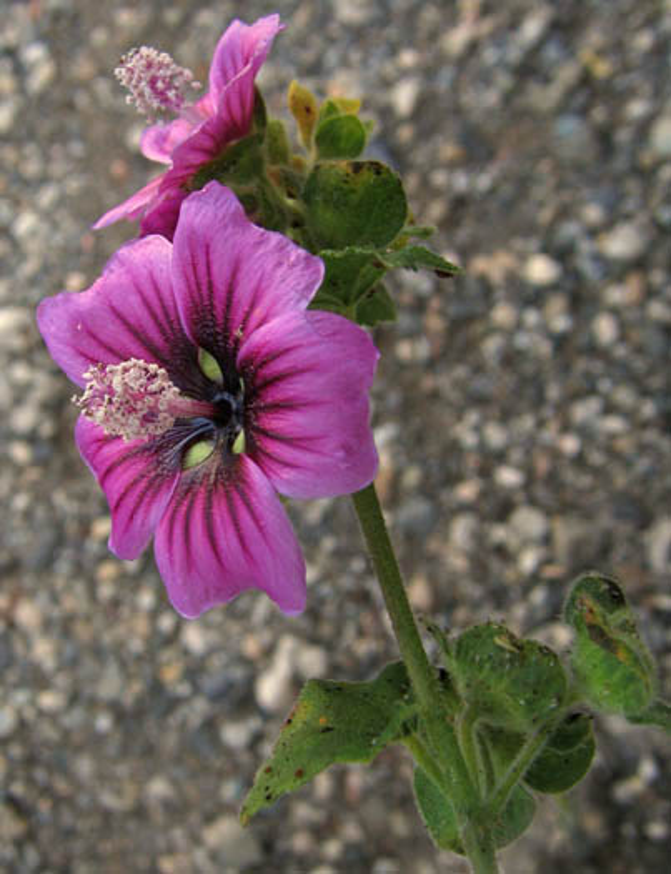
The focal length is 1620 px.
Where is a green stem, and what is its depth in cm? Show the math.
Location: (397, 598)
Endpoints: (362, 490), (432, 710)
Size in pixels = sqrt((432 - 362)^2 + (710 - 490)^2) = 231 px
Physical size ≈ 2.4 cm
Depth = focal length * physical size / size in pixels = 1620 * 2.4 / 231 = 16.8 cm
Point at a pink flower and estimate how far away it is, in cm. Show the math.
Location: (215, 398)
Endpoints: (185, 202), (242, 588)
Size in pixels = sqrt((242 - 185)^2 + (588 - 202)^2) = 390 px
Physical size ≈ 4.0 cm
Depth = focal length * physical size / size in pixels = 1620 * 4.0 / 390 = 16.6 cm
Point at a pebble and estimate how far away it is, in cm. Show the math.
Location: (278, 678)
Endpoints: (268, 711), (288, 635)
Size in pixels = sqrt((288 - 268)^2 + (711 - 635)^2) = 79 px
Physical size ≈ 1.5 cm
Depth = focal length * physical size / size in pixels = 1620 * 1.5 / 79 = 30.8 cm
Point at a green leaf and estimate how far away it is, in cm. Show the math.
Location: (333, 731)
Endpoints: (240, 813), (408, 681)
Size in pixels = sqrt((408 - 240)^2 + (813 - 681)^2) = 214 px
Physical size ≈ 2.3 cm
Depth = focal length * physical size / size in pixels = 1620 * 2.3 / 214 = 17.4 cm
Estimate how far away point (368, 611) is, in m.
0.312
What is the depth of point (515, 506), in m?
0.310
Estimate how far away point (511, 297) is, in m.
0.326
